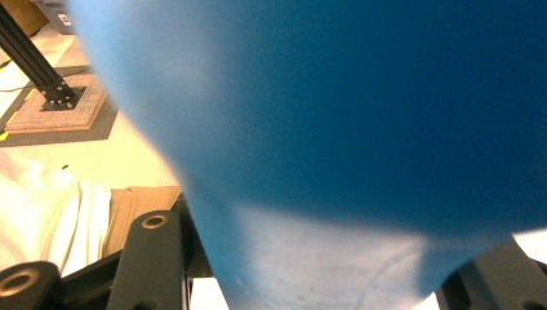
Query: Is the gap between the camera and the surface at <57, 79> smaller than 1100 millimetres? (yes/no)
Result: No.
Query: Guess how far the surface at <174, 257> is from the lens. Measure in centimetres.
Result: About 6.4 centimetres.
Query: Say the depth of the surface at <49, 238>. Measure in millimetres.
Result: About 329 millimetres.
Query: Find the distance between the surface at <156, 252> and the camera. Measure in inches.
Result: About 2.6 inches.
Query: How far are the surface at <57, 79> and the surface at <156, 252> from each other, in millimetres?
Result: About 1743 millimetres.
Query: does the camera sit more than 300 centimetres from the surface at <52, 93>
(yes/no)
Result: No.
